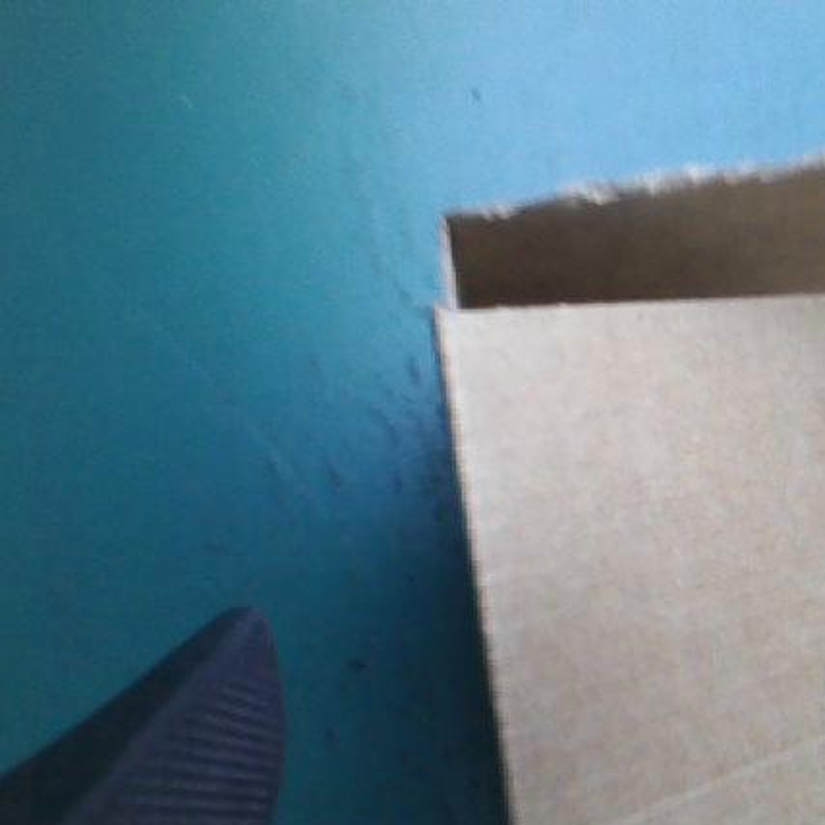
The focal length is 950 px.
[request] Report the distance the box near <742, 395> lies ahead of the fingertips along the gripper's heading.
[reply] The box near <742, 395>: 3.2 inches.
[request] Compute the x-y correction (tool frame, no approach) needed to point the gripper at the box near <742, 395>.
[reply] 1.5 inches to the right and 0.3 inches up should do it.
